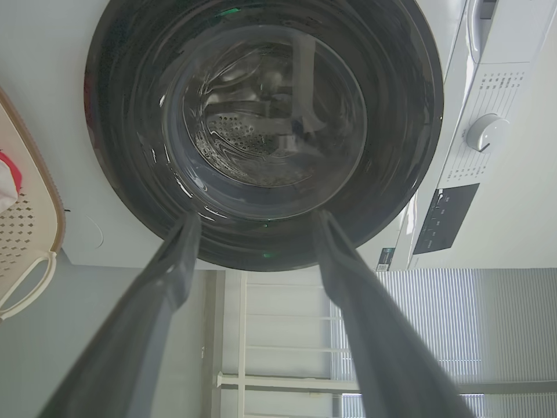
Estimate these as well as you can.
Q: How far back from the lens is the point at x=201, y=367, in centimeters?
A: 178.5 cm, roughly.
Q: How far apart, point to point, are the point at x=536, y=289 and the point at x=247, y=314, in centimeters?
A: Looks like 182.8 cm.
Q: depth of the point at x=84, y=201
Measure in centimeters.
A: It's 52.2 cm away.
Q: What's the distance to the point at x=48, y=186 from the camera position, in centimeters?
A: Its depth is about 43.0 cm.
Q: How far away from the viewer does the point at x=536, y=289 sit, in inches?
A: That's 66.2 in.
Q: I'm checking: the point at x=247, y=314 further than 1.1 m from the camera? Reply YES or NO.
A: YES.
